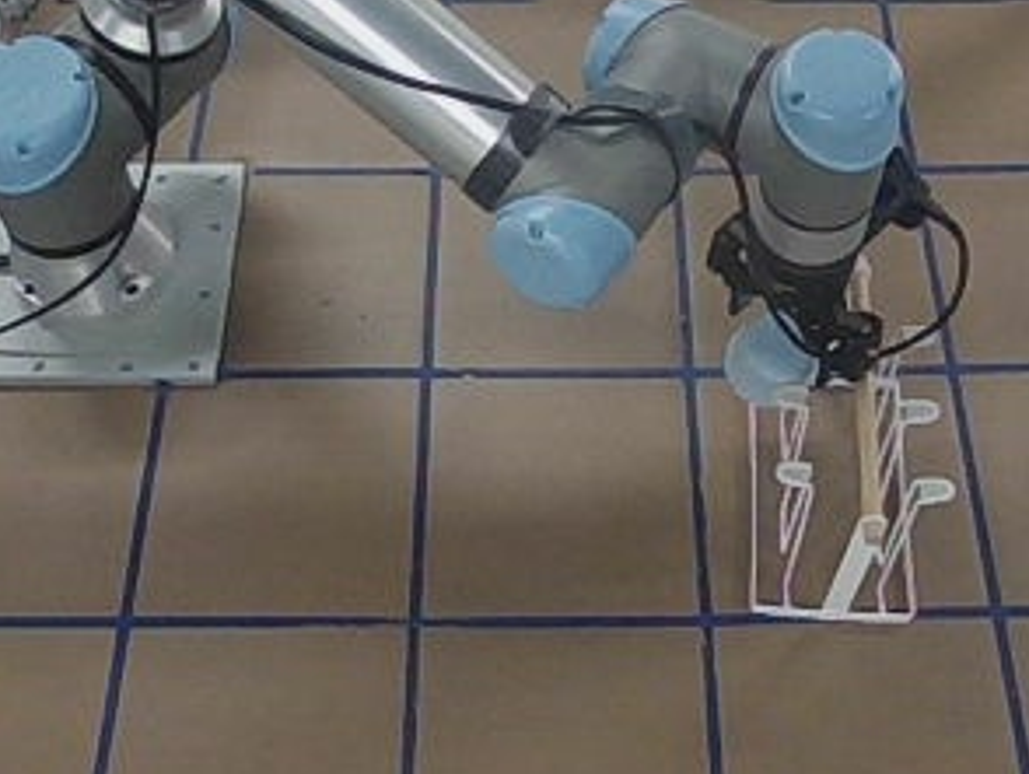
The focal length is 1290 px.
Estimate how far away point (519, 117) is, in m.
0.720
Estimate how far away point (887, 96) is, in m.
0.736
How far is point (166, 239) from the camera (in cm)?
120.2
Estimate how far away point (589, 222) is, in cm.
71.8
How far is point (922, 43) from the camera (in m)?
1.378
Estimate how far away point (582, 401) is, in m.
1.168
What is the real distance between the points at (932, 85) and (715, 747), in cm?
74.3
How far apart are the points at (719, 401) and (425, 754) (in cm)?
40.3
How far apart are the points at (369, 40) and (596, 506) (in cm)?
51.1
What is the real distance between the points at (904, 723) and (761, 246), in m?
0.407
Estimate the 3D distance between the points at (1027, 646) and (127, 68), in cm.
87.7
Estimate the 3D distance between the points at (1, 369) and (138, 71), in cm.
30.5
